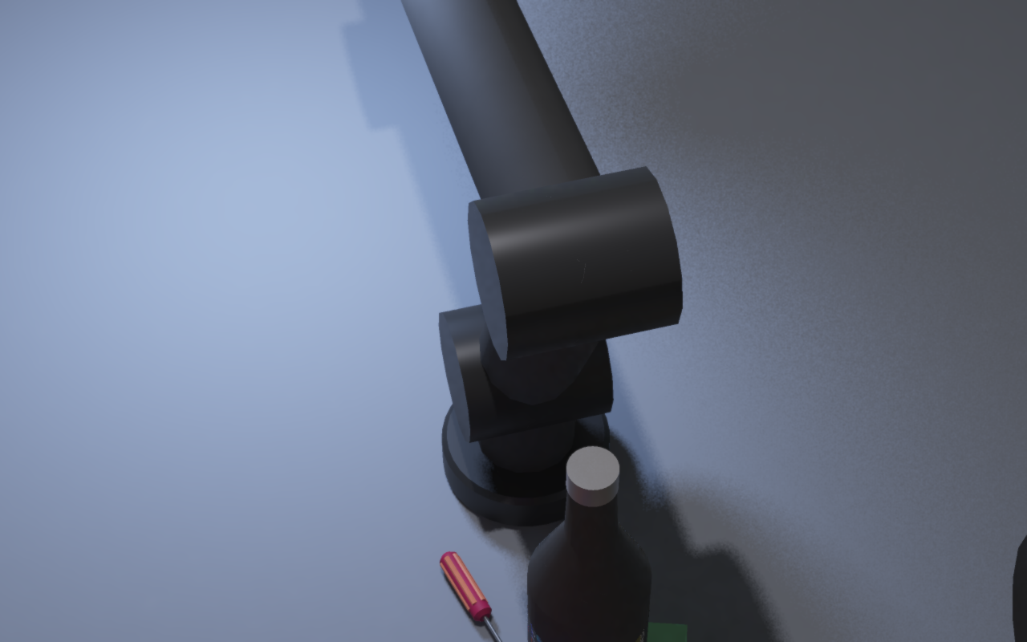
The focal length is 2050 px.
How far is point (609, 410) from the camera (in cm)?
142.8
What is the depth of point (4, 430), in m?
1.548
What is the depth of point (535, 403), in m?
1.392
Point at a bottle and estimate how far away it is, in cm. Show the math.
Pixel: (589, 564)
Opposite edges: (539, 544), (638, 544)
Size in the image = 638 - 539 = 99 px
Real size ≈ 5.9 cm
Depth = focal length · real size / size in the image = 2050 · 5.9 / 99 = 122.2 cm
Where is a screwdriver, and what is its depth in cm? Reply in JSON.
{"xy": [467, 589], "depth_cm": 143.8}
